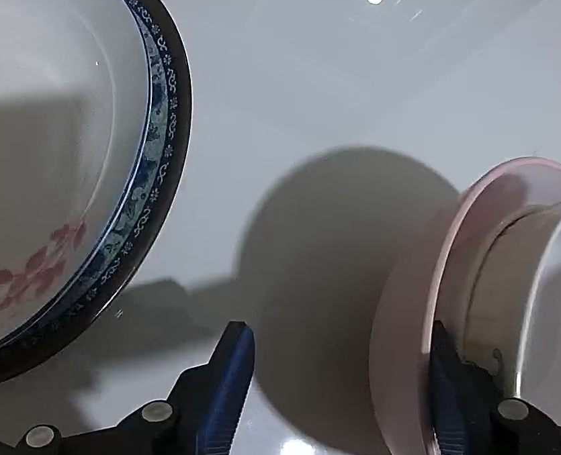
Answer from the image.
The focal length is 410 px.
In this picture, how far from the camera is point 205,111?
Approximately 18.3 centimeters
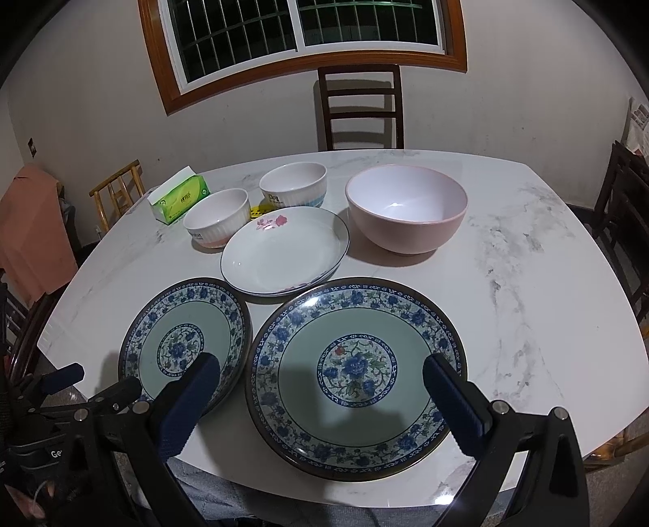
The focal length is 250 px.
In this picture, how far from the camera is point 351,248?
Approximately 33.2 centimeters
